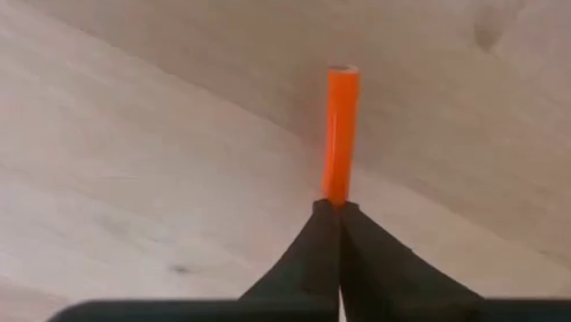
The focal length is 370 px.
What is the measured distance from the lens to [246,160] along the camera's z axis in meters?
0.115

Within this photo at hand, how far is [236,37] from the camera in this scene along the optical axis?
0.097 m

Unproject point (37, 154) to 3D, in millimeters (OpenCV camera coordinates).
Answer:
(-72, -2, 113)

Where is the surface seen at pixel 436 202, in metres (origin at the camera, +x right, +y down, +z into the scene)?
(0.051, 0.014, 0.125)

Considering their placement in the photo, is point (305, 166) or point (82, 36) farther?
point (305, 166)

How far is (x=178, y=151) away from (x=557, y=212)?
0.433 feet

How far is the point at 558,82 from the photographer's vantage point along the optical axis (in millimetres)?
104

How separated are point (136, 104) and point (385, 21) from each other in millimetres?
71

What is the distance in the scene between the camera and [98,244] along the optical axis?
131 mm

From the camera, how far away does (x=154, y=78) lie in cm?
10.2

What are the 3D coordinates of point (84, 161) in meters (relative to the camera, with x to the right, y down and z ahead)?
(-0.060, 0.000, 0.115)

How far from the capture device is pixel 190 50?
99 millimetres

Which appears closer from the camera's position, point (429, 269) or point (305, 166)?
point (429, 269)

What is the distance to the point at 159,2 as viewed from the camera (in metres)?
0.093

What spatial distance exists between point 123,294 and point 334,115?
0.105 meters

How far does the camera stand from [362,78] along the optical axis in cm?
10.3

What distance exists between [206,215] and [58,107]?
53 mm

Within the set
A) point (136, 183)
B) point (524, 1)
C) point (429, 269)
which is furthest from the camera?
point (136, 183)

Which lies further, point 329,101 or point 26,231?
point 26,231

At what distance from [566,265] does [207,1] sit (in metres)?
0.162

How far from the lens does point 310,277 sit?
0.201 feet

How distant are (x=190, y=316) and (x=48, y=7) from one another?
92 mm

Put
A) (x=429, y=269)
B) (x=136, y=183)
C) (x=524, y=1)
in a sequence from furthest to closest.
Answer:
(x=136, y=183) > (x=524, y=1) > (x=429, y=269)
